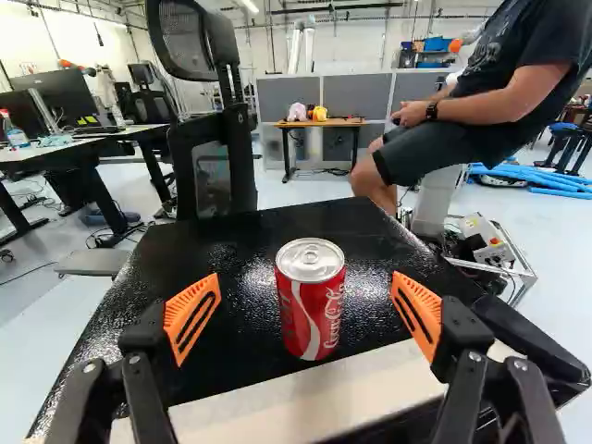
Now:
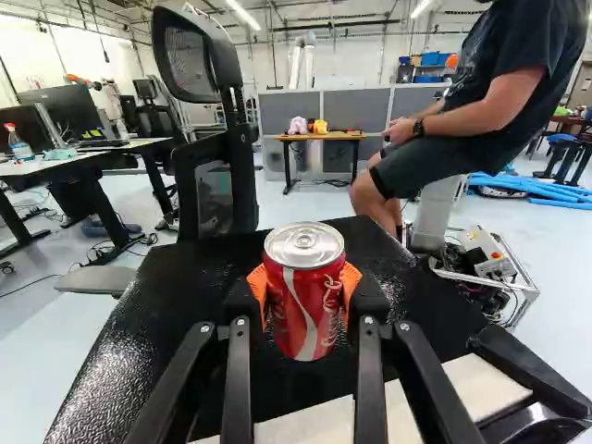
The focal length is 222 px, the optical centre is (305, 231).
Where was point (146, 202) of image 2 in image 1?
[144, 190]
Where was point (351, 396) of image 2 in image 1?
[347, 360]
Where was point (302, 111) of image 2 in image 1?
[302, 97]
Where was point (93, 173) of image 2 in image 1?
[90, 160]
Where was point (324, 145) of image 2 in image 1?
[323, 133]
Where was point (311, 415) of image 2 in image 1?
[308, 377]
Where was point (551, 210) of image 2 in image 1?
[551, 199]
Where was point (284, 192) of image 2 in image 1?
[283, 181]
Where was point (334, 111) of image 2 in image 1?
[333, 96]
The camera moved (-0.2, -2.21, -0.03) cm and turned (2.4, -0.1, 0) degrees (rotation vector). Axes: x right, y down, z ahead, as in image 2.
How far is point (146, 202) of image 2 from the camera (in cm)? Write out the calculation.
Same point in image 1: (144, 190)
Lens distortion: small
Without the rotation = (144, 190) rotated by (-2.4, 0.1, 0) degrees = (146, 200)
Shift in y = 200 - 202 = -2 px, too small to triangulate
Depth ≈ 276.0 cm
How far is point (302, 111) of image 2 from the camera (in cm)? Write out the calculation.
Same point in image 1: (302, 97)
Lens distortion: small
Without the rotation = (302, 97) rotated by (-2.4, 0.1, 0) degrees = (302, 109)
Shift in y = 109 - 111 = -2 px, too small to triangulate
Depth ≈ 275.3 cm
